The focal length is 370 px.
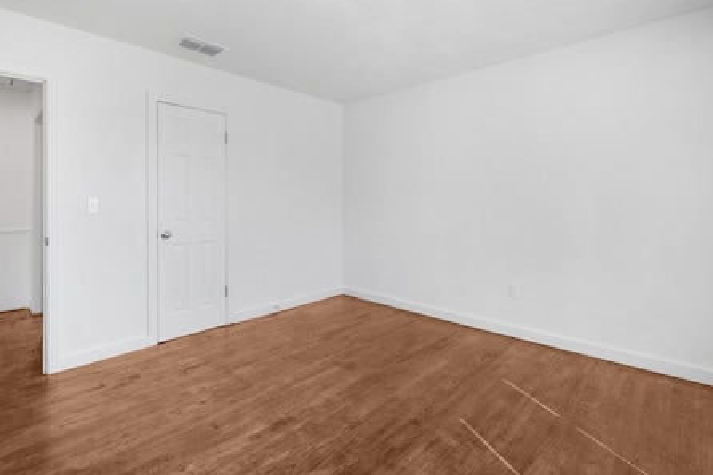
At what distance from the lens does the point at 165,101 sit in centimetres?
326

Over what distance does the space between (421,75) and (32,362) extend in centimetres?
432

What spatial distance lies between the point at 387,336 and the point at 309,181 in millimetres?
2143

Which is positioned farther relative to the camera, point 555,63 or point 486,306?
point 486,306

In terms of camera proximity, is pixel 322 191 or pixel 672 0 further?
pixel 322 191

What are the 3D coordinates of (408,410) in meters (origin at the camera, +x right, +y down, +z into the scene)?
(0.31, 1.03, 2.41)

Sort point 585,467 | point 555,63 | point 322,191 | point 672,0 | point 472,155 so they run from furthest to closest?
point 322,191, point 472,155, point 555,63, point 672,0, point 585,467

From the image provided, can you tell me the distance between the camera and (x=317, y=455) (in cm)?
198

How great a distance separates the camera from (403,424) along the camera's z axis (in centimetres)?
226

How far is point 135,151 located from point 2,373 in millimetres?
1901

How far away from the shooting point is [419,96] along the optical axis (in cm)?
418

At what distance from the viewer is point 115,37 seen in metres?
2.84

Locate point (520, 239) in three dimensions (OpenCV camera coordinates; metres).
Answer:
(1.52, -0.01, 3.56)

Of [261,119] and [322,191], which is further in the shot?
[322,191]

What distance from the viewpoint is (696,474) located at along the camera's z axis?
1.91 meters

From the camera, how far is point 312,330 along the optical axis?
149 inches

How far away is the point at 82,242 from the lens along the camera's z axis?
2.89m

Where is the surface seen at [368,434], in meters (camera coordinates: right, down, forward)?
(0.06, 1.06, 2.16)

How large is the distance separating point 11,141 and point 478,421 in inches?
214

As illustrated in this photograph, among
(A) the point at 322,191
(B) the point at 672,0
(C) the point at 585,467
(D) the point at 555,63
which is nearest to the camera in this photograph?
(C) the point at 585,467

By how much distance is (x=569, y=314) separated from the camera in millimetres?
3327

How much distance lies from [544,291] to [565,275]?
0.76 ft

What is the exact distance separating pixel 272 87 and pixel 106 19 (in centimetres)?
183
